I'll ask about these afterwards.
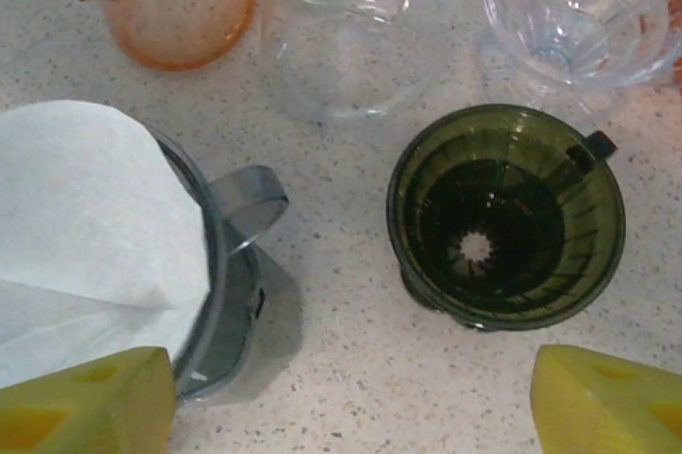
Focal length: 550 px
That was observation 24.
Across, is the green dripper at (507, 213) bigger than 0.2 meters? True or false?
false
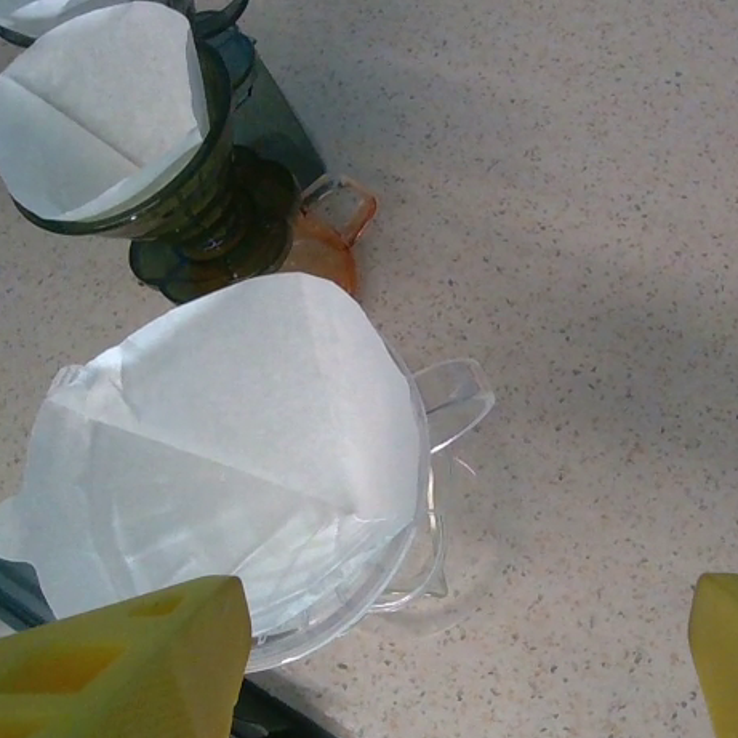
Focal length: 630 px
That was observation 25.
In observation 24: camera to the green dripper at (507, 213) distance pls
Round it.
~0.31 meters
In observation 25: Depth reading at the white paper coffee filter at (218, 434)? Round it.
~0.19 meters
